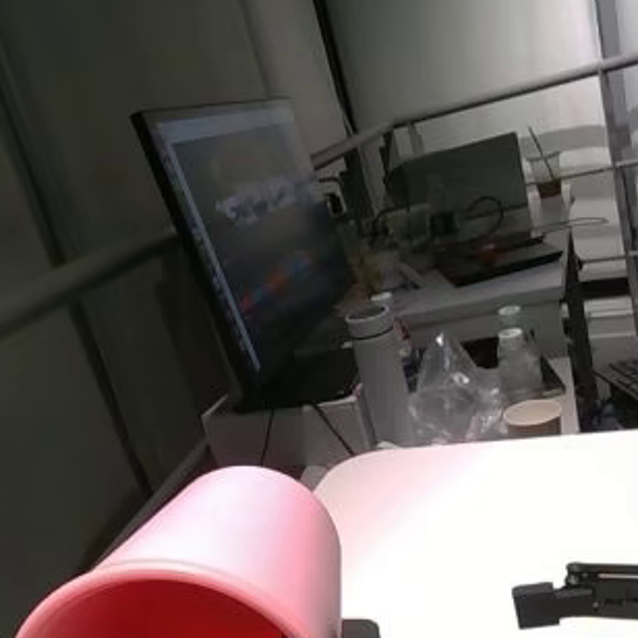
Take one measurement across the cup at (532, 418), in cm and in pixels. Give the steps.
Physical size: about 7.0 cm
Edge pixels: (504, 418), (560, 418)
Size in pixels = 560 - 504 = 56 px
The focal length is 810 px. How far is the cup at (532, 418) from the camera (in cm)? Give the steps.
Distance from the camera = focal length * physical size / size in pixels = 810 * 7.0 / 56 = 101.2 cm
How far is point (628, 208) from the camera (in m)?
2.990
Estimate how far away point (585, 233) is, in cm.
311.2
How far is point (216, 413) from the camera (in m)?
1.323
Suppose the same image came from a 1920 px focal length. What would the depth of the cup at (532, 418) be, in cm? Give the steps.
Distance from the camera = focal length * physical size / size in pixels = 1920 * 7.0 / 56 = 240.0 cm
